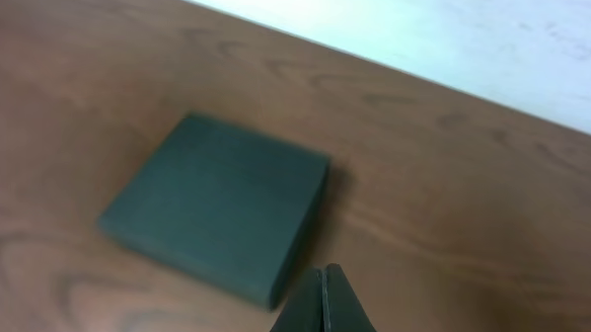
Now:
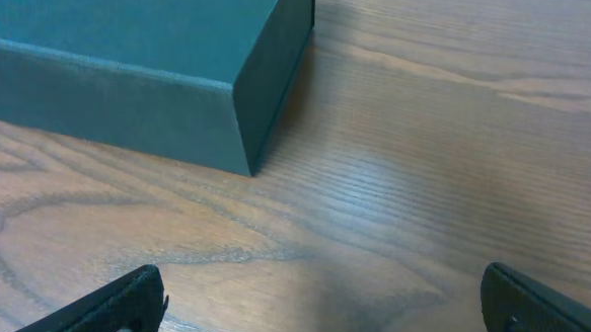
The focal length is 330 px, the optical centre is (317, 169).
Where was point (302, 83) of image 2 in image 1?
[310, 241]
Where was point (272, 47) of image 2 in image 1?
[291, 249]
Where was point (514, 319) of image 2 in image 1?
on the gripper
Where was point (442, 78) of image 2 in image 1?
[402, 248]
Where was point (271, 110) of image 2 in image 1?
[287, 273]
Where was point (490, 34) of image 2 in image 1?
[445, 211]
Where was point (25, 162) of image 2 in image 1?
[141, 282]
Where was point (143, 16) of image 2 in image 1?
[225, 234]
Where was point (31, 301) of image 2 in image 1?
out of view
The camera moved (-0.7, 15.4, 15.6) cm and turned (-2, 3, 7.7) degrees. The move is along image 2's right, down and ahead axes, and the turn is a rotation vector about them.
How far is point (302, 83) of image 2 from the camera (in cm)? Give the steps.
Same point in image 1: (310, 241)
Lens distortion: small
With the camera's turn undone = (310, 241) rotated by (2, -3, -7.7) degrees = (302, 231)
Parallax in y = 231 - 83 = 148 px
Pixels from centre = 231 - 169 = 62 px
Depth = (focal length * move down - pixels from centre * move ahead) / parallax = (330 * 15.4 - 62 * 15.6) / 148 = (5082 - 967.2) / 148 = 4114.8 / 148 = 27.8 cm
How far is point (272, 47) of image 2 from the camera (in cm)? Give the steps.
Same point in image 1: (291, 249)
Lens distortion: small
With the camera's turn undone = (291, 249) rotated by (2, -3, -7.7) degrees = (284, 241)
Parallax in y = 241 - 47 = 194 px
Pixels from centre = 241 - 169 = 72 px
Depth = (focal length * move down - pixels from centre * move ahead) / parallax = (330 * 15.4 - 72 * 15.6) / 194 = (5082 - 1123.2) / 194 = 3958.8 / 194 = 20.4 cm
